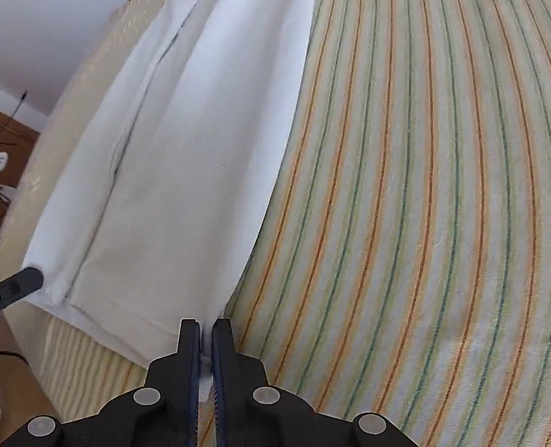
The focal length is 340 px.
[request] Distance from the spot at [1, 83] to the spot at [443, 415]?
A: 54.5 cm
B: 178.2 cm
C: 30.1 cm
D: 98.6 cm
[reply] B
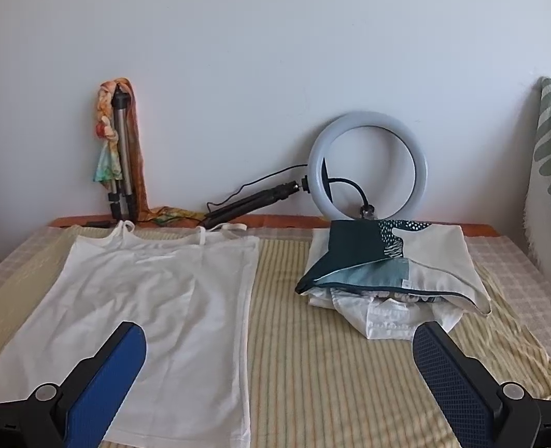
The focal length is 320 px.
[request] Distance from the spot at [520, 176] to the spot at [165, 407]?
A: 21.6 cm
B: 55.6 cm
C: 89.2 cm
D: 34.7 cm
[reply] C
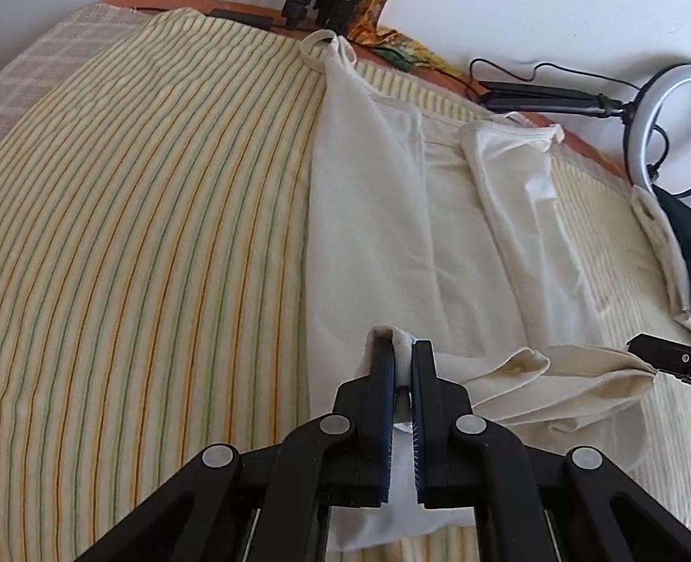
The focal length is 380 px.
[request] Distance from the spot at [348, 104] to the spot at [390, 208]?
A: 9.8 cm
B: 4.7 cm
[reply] A
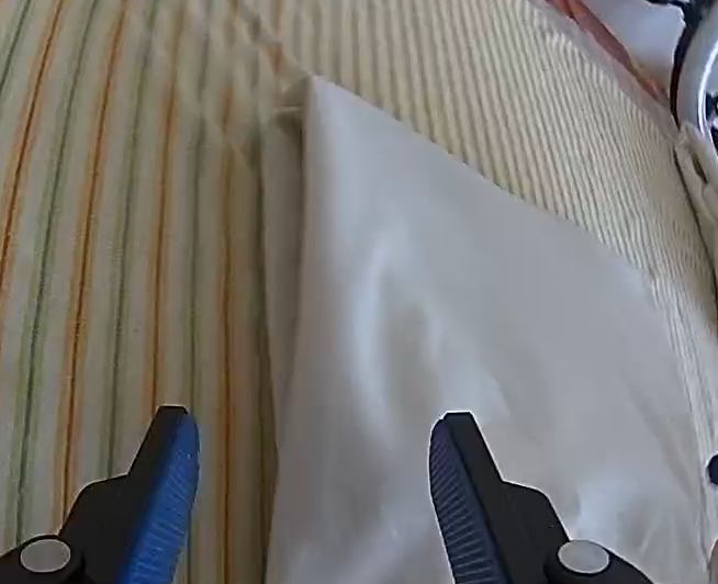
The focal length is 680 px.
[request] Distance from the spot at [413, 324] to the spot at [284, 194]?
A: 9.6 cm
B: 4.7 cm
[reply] B
